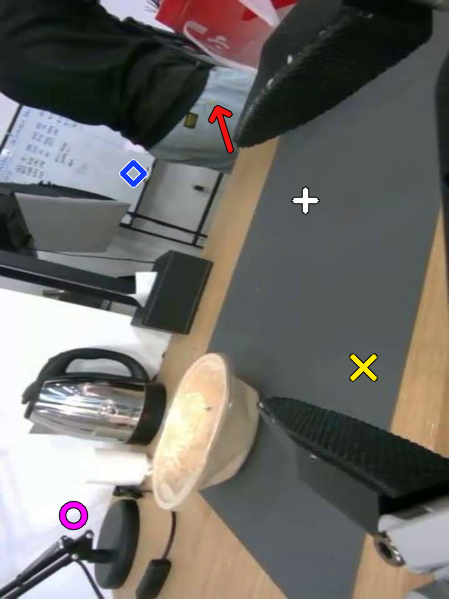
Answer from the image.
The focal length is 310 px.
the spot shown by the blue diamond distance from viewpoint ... 275.3 cm
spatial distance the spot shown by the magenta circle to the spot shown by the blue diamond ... 263.6 cm
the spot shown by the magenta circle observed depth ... 75.6 cm
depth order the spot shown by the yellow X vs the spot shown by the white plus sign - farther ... The spot shown by the white plus sign
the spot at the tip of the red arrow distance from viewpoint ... 108.9 cm
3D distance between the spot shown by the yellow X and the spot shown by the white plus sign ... 32.2 cm
